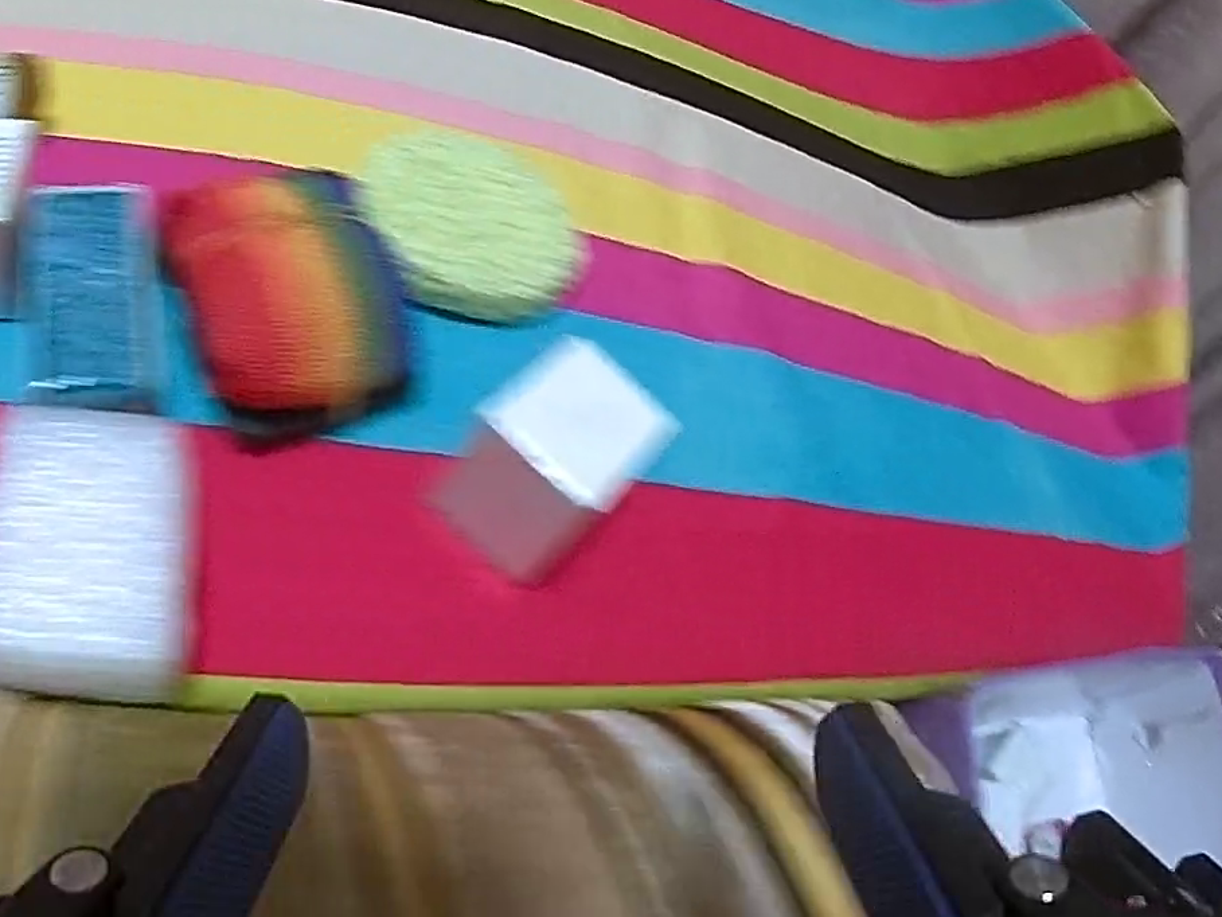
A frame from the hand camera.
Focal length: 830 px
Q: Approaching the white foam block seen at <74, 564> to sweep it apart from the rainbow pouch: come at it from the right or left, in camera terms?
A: right
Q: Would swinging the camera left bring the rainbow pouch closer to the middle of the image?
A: yes
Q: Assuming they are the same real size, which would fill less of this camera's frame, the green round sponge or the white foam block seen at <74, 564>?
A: the green round sponge
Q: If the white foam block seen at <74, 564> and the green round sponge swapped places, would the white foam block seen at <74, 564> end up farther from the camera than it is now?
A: yes
